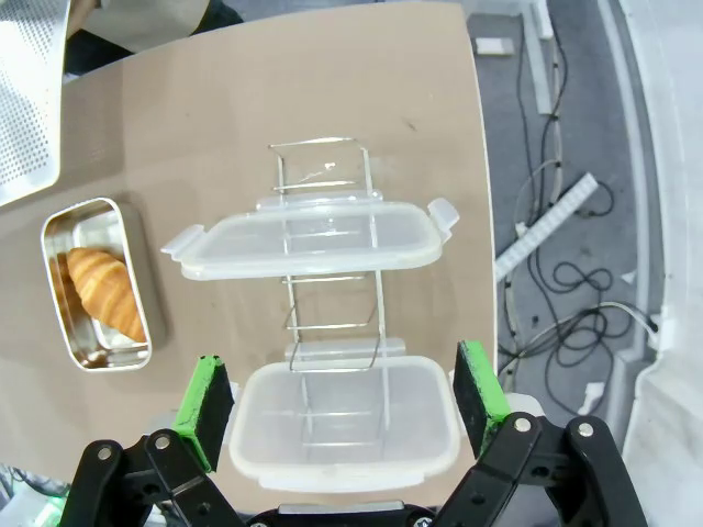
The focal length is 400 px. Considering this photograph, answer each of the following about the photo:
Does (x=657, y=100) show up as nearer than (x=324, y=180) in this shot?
No

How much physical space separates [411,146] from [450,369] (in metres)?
0.238

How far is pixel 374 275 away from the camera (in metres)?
0.403

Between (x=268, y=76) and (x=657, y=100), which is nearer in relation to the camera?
(x=268, y=76)

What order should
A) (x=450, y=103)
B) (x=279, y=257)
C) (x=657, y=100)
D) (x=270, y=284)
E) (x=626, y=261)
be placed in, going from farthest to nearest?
(x=626, y=261) > (x=657, y=100) > (x=270, y=284) > (x=450, y=103) > (x=279, y=257)

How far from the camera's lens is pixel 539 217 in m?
1.250

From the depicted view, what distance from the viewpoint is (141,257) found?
398mm

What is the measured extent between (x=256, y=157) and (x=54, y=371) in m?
0.427

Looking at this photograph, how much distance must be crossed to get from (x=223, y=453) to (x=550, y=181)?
4.140ft

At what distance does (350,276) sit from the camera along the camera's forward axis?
40.4 centimetres

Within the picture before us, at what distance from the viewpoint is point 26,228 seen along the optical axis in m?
0.417

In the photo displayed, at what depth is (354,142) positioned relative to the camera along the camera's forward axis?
1.257 feet

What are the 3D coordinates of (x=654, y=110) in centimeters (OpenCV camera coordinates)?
(109.4, -58.5, 105.9)

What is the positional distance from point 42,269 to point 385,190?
459 millimetres

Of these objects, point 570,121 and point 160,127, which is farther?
point 570,121

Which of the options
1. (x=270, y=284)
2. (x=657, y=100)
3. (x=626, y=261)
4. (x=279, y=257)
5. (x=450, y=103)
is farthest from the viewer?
(x=626, y=261)

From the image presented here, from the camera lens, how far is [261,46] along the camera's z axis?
37.0 cm

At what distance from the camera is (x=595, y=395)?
4.416 ft

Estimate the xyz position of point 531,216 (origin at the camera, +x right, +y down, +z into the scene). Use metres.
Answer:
(0.607, -0.187, 1.251)

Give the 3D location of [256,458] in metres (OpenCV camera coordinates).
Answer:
(-0.075, 0.147, 0.286)

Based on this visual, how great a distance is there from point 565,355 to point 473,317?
118.1cm

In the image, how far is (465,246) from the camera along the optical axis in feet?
1.294

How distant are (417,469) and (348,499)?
0.237m
